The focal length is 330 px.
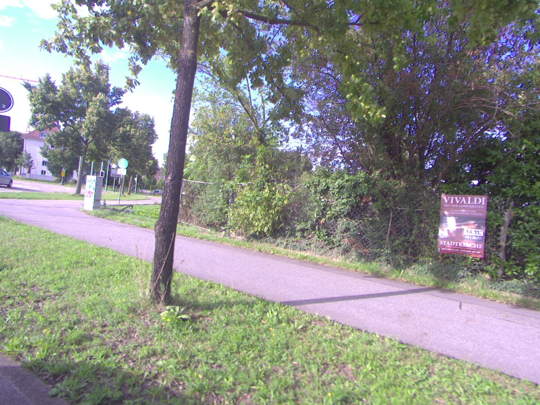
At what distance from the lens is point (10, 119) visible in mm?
10078

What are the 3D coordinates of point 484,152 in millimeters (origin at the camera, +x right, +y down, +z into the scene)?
(4934, -1119, 7381)

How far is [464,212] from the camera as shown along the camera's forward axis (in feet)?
21.2

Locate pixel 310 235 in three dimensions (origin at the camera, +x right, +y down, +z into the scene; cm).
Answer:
(106, 83, 854)

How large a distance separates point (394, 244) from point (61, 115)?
25.4m

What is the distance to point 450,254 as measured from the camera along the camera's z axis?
6.53 metres

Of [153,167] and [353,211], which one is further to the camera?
[153,167]

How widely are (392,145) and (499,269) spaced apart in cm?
352

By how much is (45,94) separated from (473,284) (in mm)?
27362

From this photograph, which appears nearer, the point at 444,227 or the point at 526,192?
the point at 526,192

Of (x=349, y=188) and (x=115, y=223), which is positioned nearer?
(x=349, y=188)

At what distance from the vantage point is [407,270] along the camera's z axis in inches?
276

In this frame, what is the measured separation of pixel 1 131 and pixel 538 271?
13.5m

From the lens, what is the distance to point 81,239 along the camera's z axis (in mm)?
8092

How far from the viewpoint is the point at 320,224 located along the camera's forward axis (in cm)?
885

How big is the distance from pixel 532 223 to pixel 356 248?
3440 millimetres

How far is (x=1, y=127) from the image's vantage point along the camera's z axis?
10.0 metres

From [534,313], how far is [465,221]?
1966 millimetres

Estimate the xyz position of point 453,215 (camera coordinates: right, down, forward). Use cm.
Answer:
(376, 26, 658)

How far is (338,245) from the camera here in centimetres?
794

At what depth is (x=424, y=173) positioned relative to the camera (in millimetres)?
7618

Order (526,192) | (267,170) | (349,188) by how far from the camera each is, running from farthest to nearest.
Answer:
(267,170), (349,188), (526,192)

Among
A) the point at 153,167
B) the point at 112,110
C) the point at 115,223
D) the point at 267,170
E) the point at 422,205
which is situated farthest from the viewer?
the point at 153,167
